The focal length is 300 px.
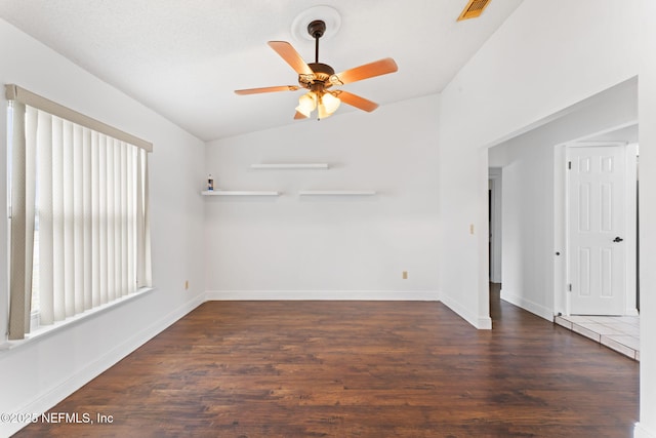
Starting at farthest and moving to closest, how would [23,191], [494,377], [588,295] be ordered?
[588,295] → [494,377] → [23,191]

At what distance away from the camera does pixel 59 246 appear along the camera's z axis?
2061mm

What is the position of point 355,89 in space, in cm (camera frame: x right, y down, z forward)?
(33, -159, 372)

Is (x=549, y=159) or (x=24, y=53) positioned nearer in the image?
(x=24, y=53)

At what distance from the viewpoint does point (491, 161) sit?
4.73m

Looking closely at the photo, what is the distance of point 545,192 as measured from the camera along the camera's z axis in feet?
12.3

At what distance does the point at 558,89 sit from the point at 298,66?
6.08 feet

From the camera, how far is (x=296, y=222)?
466 centimetres

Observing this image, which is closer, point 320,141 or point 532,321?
point 532,321

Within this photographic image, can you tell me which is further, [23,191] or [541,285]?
[541,285]

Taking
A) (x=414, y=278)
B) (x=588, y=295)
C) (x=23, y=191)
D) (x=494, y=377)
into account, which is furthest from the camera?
(x=414, y=278)

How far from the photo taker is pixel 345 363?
2.61 meters

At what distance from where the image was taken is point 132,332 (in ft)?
9.40

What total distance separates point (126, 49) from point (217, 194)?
2.44 m

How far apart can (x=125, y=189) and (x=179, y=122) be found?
4.21ft

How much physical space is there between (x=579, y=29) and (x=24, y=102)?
3494mm

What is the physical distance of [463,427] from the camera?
182 centimetres

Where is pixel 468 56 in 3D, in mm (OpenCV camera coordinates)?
(1602, -1841, 3436)

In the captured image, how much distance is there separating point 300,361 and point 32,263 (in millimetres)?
2019

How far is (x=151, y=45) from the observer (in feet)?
7.07

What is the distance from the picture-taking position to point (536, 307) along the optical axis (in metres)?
3.87

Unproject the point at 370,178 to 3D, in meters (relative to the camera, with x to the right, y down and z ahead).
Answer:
(0.65, -0.61, 4.64)

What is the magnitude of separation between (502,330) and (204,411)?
3.05 metres
